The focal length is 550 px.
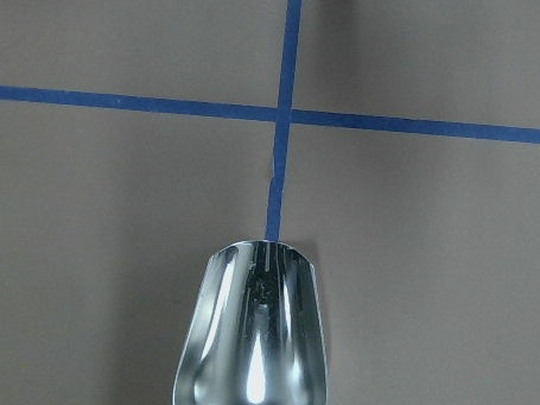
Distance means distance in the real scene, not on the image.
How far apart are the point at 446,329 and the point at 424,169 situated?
0.112 metres

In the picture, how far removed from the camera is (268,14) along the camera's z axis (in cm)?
39.2

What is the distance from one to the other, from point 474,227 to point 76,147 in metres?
0.286

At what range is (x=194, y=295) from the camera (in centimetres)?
39.0

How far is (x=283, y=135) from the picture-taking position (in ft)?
1.274

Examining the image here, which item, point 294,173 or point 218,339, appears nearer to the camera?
point 218,339

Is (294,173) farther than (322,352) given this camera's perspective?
Yes

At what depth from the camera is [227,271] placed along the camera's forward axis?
0.371m

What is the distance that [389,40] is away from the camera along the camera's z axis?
38.3 cm

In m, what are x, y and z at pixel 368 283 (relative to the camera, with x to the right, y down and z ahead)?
(0.069, 0.056, 0.378)

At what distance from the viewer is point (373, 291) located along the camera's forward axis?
0.377 m

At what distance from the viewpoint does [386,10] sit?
1.261 feet

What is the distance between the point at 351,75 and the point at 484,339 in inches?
8.08

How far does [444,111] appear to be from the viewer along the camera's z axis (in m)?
0.377

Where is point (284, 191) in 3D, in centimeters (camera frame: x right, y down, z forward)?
(1.0, -0.7, 38.7)

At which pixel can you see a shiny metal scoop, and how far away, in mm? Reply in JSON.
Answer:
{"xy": [251, 365], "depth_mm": 358}

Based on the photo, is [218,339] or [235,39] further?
[235,39]

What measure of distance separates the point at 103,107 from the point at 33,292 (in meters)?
0.141
